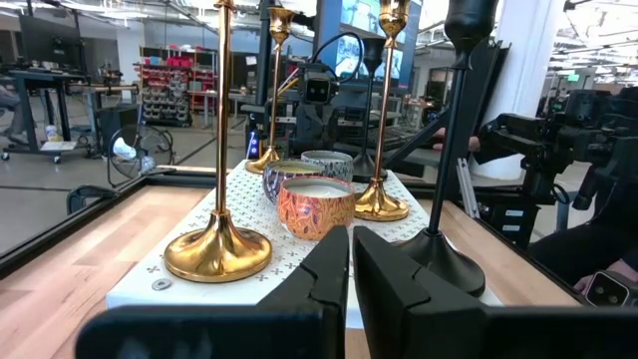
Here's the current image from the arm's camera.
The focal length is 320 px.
At what distance from the camera does the spot at pixel x=48, y=320 appear?
Somewhere near 0.29 m.
How far back from the lens is the spot at pixel x=577, y=39?
That's 3.26 m.
Report the depth value at the spot at pixel x=49, y=132.
The depth is 3.26 m.
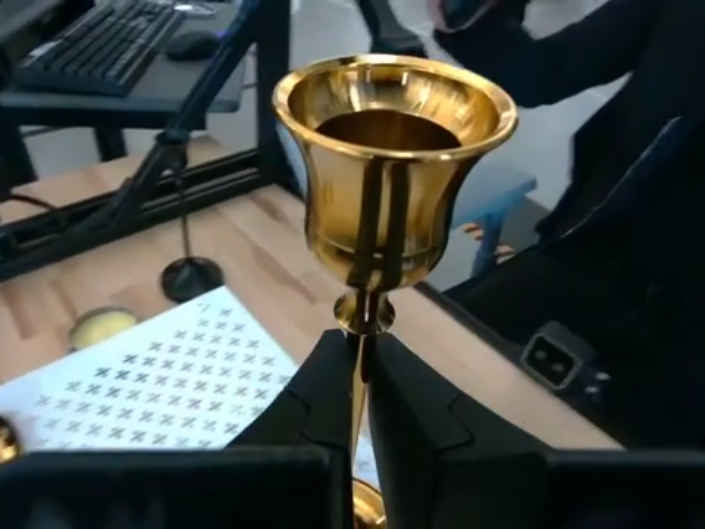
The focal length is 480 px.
At what distance from the camera does the spot at pixel x=46, y=109 appear?
Somewhere near 0.65 m.
How far back from the lens is the slim stem located at x=363, y=315?
That's 0.10 m.
Report the depth value at the spot at pixel x=376, y=74.
The depth is 0.10 m.
